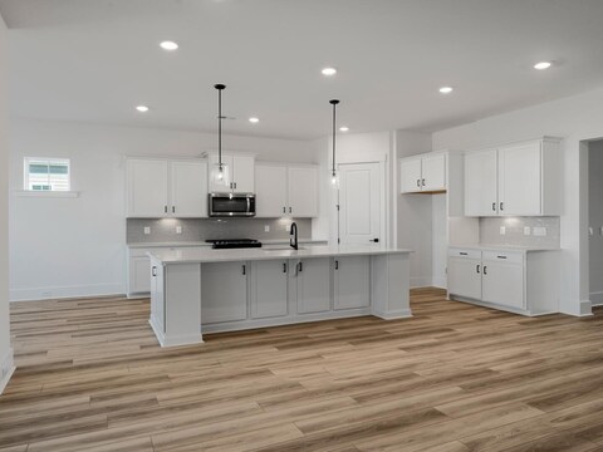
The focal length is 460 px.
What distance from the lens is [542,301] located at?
594cm

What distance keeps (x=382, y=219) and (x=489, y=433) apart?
542cm

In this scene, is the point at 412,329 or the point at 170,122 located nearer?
the point at 412,329

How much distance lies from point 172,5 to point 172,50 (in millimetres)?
883

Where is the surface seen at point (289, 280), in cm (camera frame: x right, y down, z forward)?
(-14, 63, 525)

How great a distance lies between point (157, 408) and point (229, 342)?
1.58 m

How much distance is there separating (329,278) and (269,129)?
10.9ft

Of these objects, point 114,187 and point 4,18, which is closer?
point 4,18

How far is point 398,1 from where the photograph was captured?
3.29 meters

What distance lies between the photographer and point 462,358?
13.3 ft

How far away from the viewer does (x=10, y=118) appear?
6.81m

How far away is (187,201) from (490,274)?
4713 millimetres

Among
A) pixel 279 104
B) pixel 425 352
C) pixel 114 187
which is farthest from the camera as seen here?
pixel 114 187

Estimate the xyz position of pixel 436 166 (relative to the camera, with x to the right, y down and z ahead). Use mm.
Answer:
(2102, -929, 7157)

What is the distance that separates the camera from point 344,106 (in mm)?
6210

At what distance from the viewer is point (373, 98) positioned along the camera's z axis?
585 centimetres

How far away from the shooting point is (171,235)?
7.70 m

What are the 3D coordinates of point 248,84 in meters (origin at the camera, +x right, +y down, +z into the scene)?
(-0.61, -1.62, 5.25)

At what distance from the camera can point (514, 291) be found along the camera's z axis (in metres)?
5.90

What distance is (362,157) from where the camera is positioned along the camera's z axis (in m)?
8.07

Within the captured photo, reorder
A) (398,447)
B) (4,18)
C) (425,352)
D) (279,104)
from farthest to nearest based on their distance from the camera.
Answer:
1. (279,104)
2. (425,352)
3. (4,18)
4. (398,447)

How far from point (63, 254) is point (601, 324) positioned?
7.43m

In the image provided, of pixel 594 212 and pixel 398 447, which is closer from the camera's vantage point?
pixel 398 447
